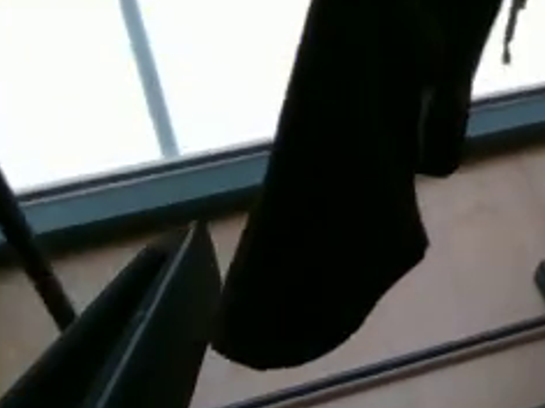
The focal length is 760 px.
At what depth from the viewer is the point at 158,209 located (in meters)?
1.416

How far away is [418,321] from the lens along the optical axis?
1.295m

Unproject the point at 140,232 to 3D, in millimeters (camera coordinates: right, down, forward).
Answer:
(-230, 55, 1447)

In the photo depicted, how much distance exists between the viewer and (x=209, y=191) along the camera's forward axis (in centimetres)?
142.0

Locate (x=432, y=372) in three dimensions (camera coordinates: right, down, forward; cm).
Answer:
(26.9, 28.4, 123.7)

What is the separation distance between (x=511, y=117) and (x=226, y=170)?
590mm

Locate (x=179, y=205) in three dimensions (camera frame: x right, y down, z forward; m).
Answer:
(-0.157, 0.004, 1.416)

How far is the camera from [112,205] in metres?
1.419

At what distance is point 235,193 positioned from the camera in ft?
4.679

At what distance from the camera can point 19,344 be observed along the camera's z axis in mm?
1326

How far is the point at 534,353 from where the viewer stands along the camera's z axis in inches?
48.83

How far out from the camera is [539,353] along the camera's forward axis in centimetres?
124.0

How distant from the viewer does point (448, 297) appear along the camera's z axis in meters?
1.318
